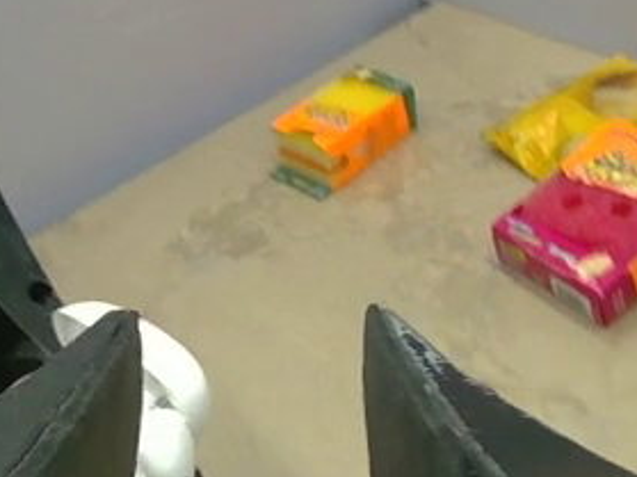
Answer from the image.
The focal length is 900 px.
(1) What's the range from the camera to the spot at pixel (528, 265)? Reply in plain English.
Solution: Looks like 0.661 m.
(2) How far back from the lens is the spot at pixel (179, 450)? Reply in plain English.
Solution: Approximately 0.196 m.
(3) Which object has the greater depth, the spot at pixel (359, 35) or the spot at pixel (279, 393)? Reply in plain English.
Solution: Farther: the spot at pixel (359, 35)
(4) Camera-to-spot at pixel (300, 350) range? Reply in plain English.
Solution: Looks like 0.665 m.
(5) Tell me the distance between the camera and the spot at pixel (220, 304). Reply in plain English.
Solution: About 0.716 m from the camera.
(6) The spot at pixel (405, 14) — depth? Reply in plain English.
Solution: About 1.065 m.
(7) Give the 3D distance separating the spot at pixel (359, 35) and the spot at pixel (220, 304). Reply in plain English.
Solution: It's about 0.447 m.
(8) Checking: how far is the spot at pixel (405, 14) from the spot at pixel (300, 350)? Reply in plain English.
Solution: Somewhere around 0.542 m.
